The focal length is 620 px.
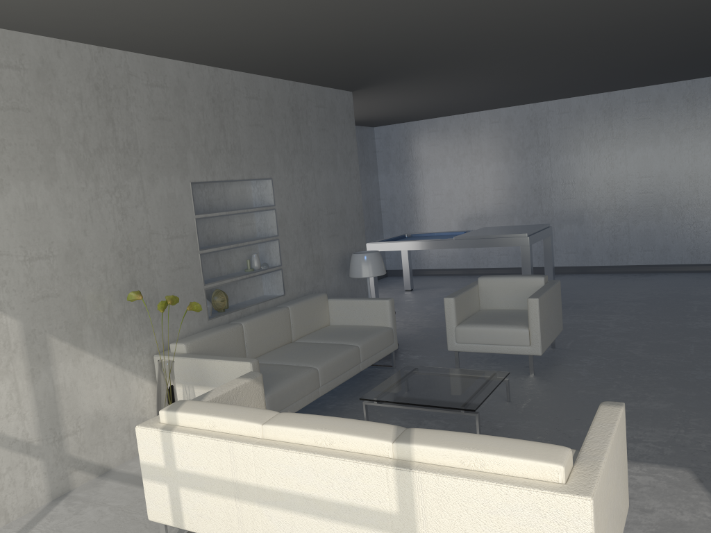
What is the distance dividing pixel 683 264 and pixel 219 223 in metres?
6.43

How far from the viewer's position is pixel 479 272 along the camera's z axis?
9650mm

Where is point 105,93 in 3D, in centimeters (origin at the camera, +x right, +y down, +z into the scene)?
(-150, -104, 370)

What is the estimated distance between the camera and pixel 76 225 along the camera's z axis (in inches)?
138

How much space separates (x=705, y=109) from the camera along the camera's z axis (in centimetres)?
784

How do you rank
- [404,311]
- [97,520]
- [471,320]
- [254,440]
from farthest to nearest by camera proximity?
1. [404,311]
2. [471,320]
3. [97,520]
4. [254,440]

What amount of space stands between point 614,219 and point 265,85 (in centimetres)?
566

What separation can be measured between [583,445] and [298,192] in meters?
3.78

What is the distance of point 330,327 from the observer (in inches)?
206

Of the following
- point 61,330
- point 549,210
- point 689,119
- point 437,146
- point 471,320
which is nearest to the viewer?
point 61,330

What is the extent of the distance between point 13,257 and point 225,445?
5.43 feet

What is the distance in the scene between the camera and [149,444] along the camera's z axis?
2639mm

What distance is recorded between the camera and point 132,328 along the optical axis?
12.6 ft

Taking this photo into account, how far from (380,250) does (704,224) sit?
14.0 ft

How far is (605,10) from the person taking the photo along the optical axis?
3938 millimetres

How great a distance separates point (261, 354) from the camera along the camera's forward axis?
14.9 ft

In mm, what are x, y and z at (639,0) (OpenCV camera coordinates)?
(1747, -1636, 3783)

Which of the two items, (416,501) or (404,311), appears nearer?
(416,501)

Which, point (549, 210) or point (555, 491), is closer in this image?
point (555, 491)

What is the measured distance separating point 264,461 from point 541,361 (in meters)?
3.22

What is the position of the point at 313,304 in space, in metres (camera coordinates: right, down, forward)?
(-0.35, 0.32, 5.15)

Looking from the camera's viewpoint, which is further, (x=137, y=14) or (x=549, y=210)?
(x=549, y=210)

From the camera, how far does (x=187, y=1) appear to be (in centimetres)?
301
